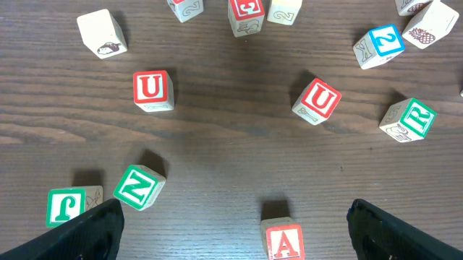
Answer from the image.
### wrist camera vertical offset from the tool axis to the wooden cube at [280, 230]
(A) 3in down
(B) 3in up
A

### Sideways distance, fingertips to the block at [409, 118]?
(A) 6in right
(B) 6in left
A

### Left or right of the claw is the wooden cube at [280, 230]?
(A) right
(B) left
A

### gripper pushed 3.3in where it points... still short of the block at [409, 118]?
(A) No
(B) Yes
B

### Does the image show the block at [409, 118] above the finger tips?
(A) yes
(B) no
A

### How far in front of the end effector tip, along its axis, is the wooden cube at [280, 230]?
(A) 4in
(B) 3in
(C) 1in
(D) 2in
B

